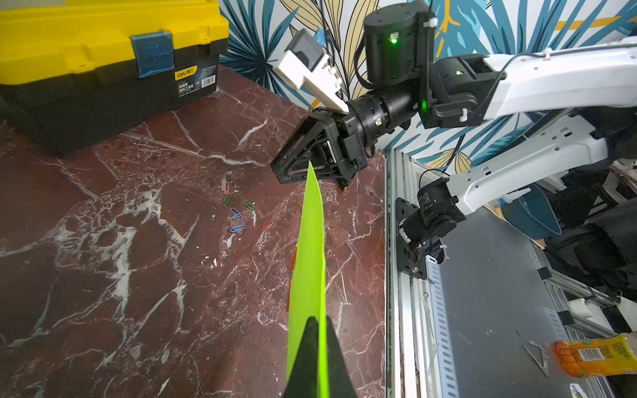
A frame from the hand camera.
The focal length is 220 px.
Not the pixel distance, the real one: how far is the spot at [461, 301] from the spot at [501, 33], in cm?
57.3 centimeters

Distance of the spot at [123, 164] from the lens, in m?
0.375 meters

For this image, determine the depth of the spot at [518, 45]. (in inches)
20.2 inches

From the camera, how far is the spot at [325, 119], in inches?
10.1 inches

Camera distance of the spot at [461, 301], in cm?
49.5 centimeters

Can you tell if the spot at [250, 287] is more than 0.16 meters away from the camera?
yes

